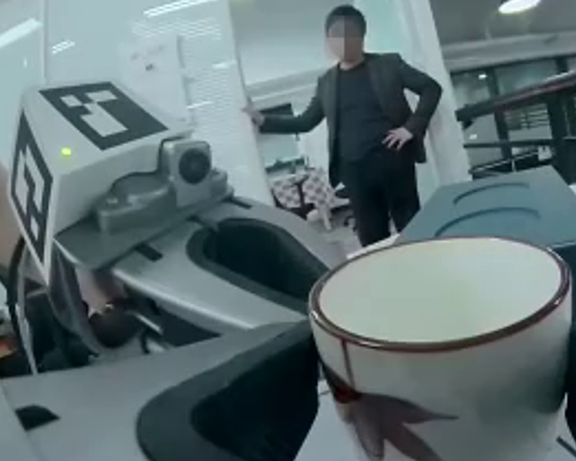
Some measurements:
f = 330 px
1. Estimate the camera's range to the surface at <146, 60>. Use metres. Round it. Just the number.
1.7
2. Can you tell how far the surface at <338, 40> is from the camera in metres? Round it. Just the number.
1.4
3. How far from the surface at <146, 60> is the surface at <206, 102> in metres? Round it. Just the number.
0.4
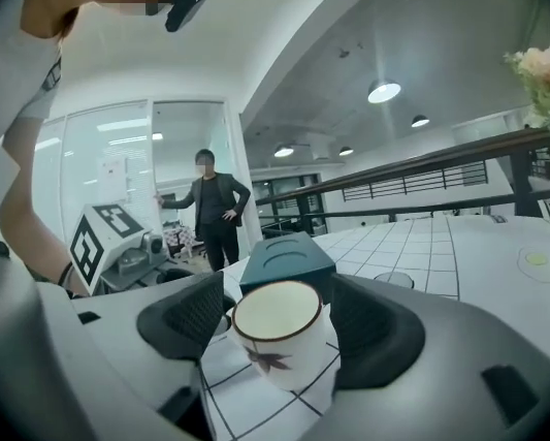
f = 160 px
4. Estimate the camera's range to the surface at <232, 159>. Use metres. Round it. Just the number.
1.7
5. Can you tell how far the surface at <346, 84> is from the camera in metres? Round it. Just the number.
2.6
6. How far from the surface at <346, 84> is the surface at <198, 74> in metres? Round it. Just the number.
3.2
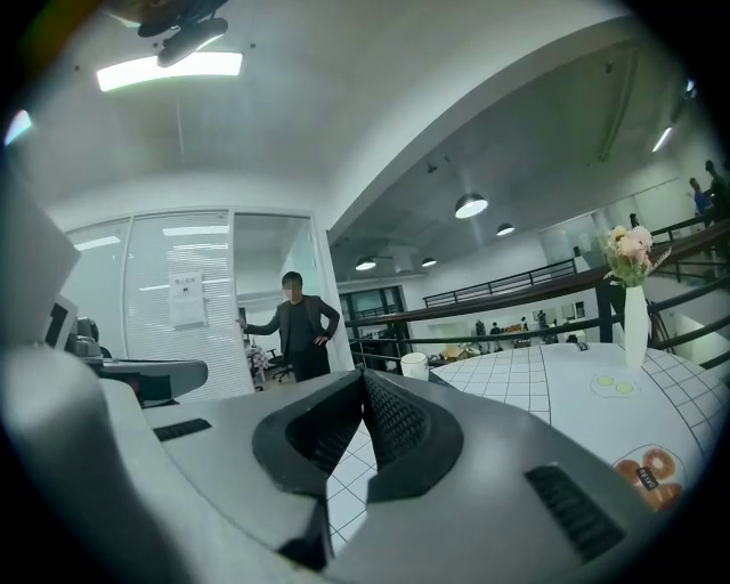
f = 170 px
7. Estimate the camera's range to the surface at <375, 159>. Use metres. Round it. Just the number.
1.3
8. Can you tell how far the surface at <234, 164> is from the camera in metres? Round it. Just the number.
1.5
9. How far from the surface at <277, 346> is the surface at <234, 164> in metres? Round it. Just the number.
3.5
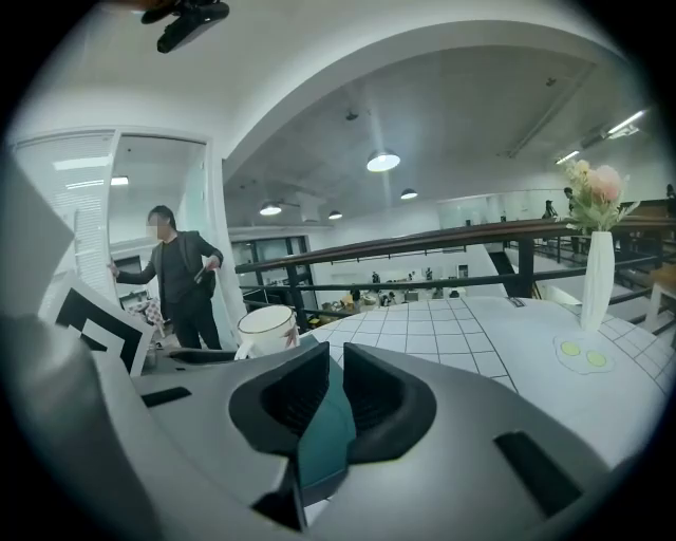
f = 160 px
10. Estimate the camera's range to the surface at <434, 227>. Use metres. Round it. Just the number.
5.2
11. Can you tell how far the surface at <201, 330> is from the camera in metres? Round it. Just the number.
1.0
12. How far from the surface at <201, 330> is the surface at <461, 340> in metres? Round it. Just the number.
1.5
